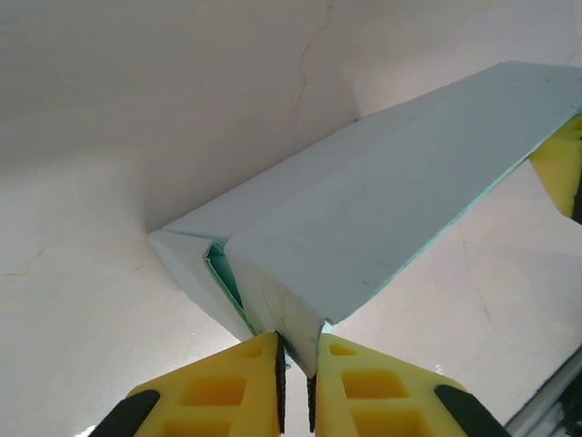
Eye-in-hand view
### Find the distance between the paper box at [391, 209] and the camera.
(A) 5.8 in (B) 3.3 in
B

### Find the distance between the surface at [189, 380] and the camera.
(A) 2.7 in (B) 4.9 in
A

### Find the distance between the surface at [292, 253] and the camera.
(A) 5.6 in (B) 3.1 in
B

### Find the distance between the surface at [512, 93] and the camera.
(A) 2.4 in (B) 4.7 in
B

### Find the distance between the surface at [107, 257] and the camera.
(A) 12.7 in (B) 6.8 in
B

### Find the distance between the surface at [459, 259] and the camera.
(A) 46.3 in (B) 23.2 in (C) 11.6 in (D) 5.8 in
C

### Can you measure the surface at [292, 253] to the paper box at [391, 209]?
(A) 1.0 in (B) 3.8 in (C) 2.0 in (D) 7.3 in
A

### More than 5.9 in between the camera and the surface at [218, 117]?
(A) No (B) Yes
B

